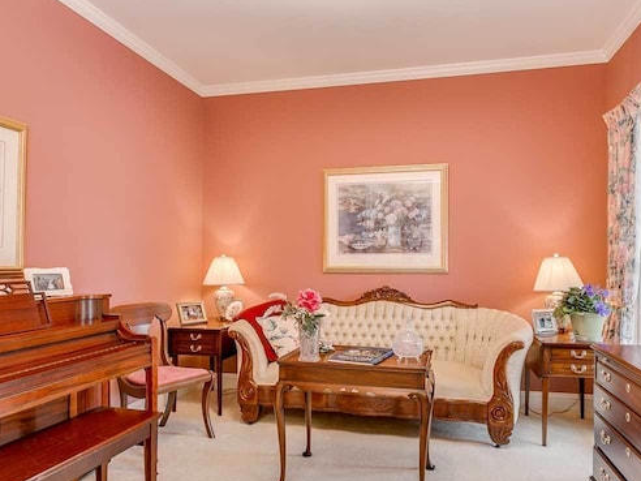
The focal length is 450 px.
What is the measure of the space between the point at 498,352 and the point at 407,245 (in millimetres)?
1533

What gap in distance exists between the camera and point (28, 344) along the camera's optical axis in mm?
2049

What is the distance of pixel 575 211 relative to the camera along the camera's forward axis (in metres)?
4.01

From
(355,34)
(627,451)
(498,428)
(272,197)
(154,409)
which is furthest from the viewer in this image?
(272,197)

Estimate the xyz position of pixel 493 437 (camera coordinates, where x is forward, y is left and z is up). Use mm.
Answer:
(3104, -1243, -1417)

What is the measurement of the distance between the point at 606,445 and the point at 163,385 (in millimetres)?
2686

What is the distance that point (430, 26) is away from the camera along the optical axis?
3.66 meters

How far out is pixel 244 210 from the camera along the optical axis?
489cm

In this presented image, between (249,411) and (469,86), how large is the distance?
11.7 ft

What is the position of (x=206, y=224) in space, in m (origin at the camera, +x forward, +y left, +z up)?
(5.00, 1.23, 0.16)

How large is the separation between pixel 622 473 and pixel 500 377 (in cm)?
118

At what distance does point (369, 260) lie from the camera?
4.49 metres

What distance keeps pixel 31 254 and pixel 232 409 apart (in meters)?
2.04

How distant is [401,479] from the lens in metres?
2.65

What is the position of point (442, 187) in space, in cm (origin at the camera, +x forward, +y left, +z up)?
(433, -118, 51)

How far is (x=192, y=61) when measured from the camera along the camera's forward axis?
174 inches

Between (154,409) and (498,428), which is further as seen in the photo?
(498,428)

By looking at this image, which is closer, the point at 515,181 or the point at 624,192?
the point at 624,192

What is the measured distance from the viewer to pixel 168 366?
361 cm

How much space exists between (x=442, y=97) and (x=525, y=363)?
260cm

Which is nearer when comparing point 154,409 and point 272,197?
point 154,409

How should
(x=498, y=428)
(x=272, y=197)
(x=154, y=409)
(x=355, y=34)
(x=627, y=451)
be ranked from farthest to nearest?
(x=272, y=197) > (x=355, y=34) > (x=498, y=428) > (x=154, y=409) > (x=627, y=451)

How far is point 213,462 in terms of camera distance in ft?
9.62
